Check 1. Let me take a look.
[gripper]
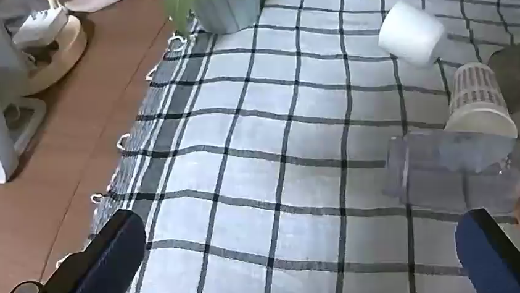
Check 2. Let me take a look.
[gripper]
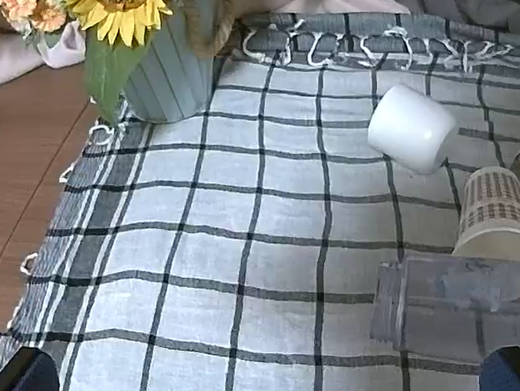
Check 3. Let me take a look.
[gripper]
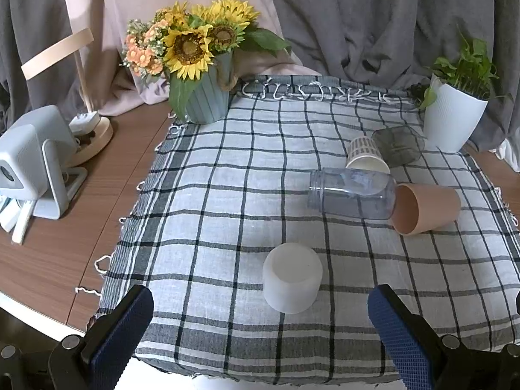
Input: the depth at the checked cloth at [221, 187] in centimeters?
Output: In this image, the depth of the checked cloth at [221, 187] is roughly 42.0 cm.
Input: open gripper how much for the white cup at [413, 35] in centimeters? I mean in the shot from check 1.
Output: From the image, the width of the white cup at [413, 35] is estimated at 6.9 cm.
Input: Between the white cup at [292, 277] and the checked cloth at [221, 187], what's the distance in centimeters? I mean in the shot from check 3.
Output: The actual distance between the white cup at [292, 277] and the checked cloth at [221, 187] is close to 21.9 cm.
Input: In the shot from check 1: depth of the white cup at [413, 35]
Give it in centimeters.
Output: The distance between the camera and the white cup at [413, 35] comes out to 41.3 cm.
